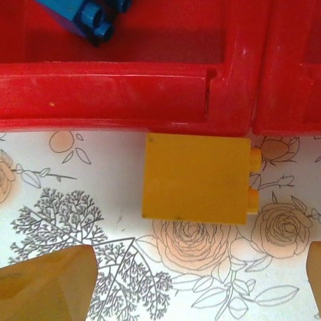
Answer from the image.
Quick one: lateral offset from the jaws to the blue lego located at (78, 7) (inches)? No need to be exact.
left by 2 inches
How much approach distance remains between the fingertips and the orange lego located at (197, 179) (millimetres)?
16 millimetres
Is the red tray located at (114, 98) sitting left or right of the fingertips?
left
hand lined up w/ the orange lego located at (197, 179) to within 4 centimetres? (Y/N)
Y
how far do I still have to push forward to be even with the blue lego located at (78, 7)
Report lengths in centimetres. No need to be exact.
5 centimetres
